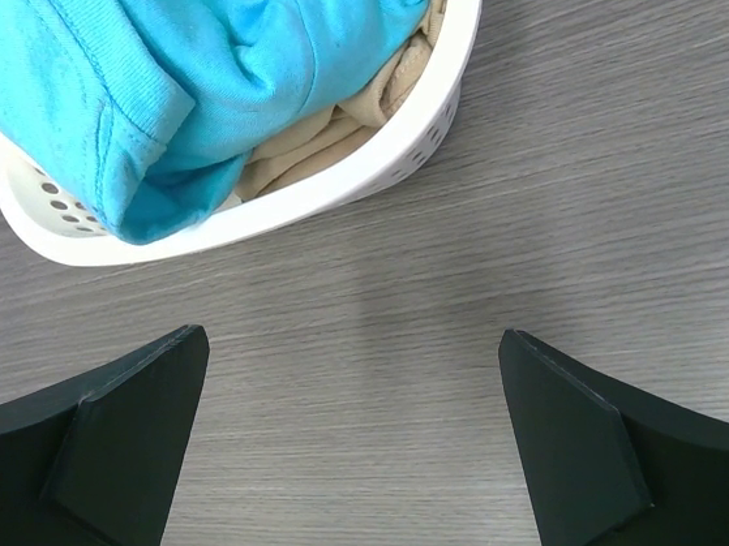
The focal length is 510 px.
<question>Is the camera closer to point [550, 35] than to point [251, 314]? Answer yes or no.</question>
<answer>Yes</answer>
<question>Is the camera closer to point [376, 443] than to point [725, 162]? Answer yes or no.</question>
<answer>No</answer>
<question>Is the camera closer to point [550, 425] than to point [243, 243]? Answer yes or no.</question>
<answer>Yes</answer>
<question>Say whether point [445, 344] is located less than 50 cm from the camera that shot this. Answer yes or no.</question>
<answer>Yes</answer>
